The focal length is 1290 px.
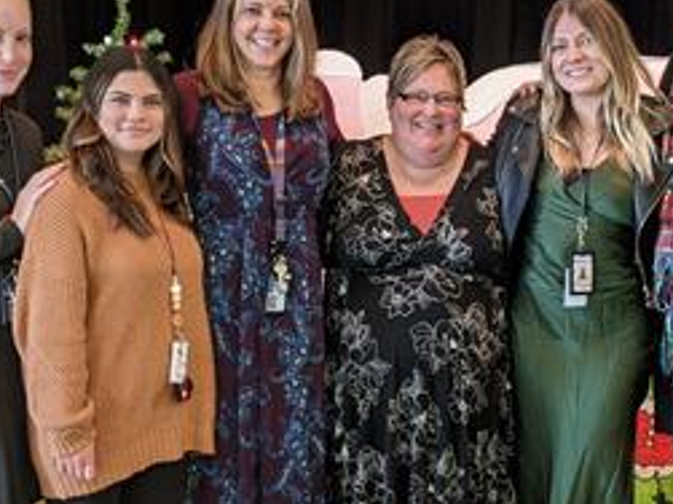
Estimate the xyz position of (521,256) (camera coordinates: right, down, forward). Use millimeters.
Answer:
(376, 8, 2600)

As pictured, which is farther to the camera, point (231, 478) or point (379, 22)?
point (379, 22)

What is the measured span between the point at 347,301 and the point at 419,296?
157mm

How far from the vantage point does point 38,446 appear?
234 cm

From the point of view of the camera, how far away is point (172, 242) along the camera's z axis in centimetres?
243

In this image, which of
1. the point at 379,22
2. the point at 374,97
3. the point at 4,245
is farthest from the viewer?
the point at 379,22

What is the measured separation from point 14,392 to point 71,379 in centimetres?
15

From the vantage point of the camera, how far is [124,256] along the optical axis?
7.69 feet

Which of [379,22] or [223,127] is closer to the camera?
[223,127]

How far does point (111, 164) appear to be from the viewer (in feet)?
7.83

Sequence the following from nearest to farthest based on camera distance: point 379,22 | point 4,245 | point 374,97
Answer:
1. point 4,245
2. point 374,97
3. point 379,22

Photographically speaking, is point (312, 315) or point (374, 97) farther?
point (374, 97)

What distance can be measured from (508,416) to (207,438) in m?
0.62

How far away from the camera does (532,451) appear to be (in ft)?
8.64

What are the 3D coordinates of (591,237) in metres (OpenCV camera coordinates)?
(0.50, -0.03, 2.49)

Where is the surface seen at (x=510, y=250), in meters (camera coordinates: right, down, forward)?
(0.35, 0.00, 2.60)

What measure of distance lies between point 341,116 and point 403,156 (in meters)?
1.84

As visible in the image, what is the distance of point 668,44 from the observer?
31.3 feet

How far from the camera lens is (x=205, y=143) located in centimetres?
255

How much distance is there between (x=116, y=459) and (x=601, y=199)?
104 cm

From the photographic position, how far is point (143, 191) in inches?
96.1

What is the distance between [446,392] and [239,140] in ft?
2.12

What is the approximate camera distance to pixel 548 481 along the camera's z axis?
8.57ft
